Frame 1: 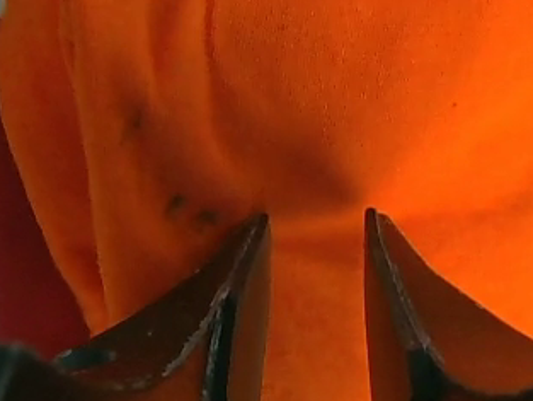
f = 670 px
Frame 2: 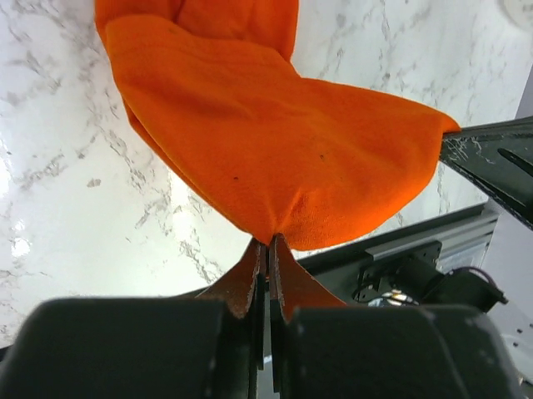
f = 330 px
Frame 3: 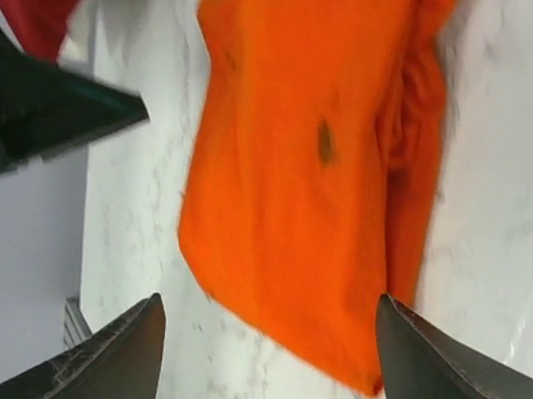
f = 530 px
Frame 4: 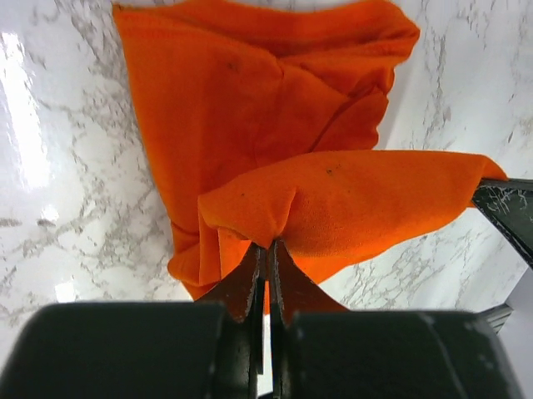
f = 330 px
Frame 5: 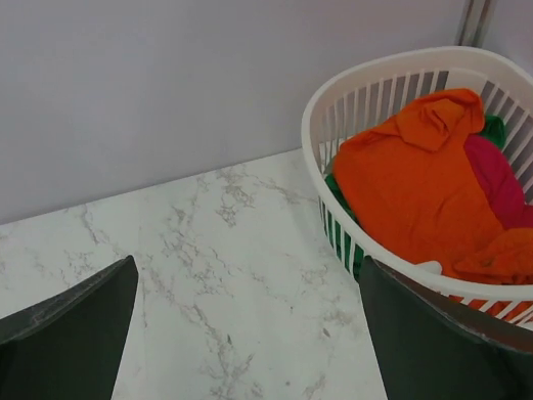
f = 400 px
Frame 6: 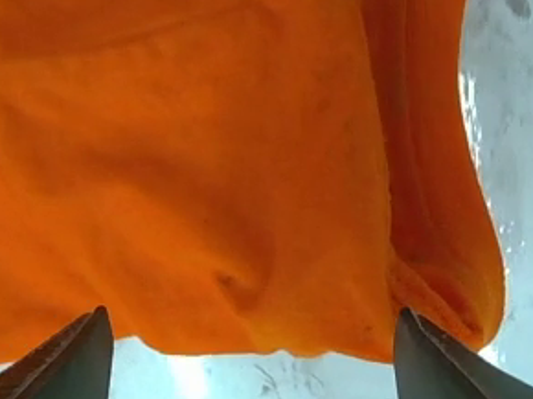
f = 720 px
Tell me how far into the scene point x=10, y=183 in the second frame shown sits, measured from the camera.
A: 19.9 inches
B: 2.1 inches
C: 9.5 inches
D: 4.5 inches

C

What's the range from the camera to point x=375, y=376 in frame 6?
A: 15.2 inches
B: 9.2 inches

B

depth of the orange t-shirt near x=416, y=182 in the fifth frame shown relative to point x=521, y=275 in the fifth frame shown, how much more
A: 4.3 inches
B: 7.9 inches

A

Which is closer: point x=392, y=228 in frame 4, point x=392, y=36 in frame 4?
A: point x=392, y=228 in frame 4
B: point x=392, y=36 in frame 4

A

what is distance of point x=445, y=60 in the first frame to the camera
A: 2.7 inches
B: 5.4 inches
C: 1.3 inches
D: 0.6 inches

B

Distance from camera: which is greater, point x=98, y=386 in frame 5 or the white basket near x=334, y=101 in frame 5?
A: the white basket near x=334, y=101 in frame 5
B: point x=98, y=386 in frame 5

A

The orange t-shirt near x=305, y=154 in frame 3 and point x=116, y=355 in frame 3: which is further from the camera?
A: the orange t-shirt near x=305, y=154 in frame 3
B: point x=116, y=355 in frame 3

A

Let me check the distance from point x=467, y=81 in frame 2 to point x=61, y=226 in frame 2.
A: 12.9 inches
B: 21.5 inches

B

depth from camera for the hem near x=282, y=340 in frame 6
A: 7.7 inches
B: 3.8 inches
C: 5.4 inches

A

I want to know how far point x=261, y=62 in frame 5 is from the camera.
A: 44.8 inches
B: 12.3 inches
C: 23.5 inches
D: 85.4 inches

C

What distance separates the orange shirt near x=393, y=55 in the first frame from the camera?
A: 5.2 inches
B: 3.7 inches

A

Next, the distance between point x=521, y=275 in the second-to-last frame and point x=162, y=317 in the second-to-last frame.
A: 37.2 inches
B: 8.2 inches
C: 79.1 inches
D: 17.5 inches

D

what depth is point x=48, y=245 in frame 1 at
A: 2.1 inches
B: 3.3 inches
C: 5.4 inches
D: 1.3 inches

C

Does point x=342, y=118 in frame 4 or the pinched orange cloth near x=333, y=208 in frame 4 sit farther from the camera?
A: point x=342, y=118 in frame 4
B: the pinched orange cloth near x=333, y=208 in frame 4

A

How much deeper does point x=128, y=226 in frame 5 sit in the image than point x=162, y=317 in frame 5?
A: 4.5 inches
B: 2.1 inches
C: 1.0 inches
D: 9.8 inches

A

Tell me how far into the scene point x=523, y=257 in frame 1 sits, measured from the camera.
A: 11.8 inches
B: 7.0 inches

B

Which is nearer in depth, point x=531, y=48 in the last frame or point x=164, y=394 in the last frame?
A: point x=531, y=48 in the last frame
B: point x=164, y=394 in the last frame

A

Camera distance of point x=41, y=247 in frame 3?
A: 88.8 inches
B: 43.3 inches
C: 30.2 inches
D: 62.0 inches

C

